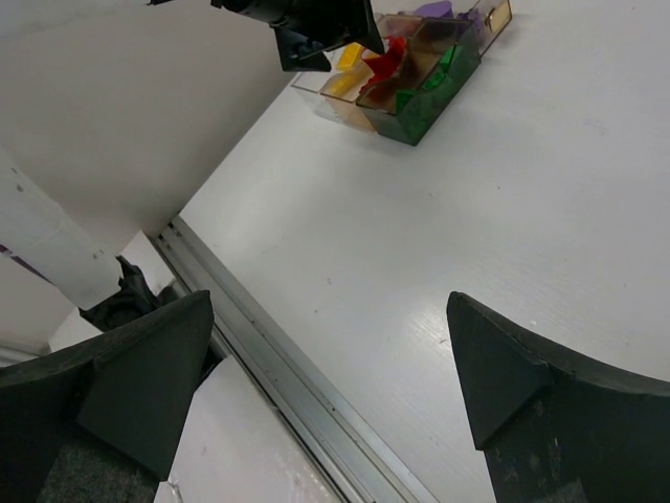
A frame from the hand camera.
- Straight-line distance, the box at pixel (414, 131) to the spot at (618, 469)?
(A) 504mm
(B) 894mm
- A
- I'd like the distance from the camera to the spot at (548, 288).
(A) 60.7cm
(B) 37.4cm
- B
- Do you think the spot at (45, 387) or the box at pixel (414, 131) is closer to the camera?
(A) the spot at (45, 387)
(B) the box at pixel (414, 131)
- A
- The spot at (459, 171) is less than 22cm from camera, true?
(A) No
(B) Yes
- A
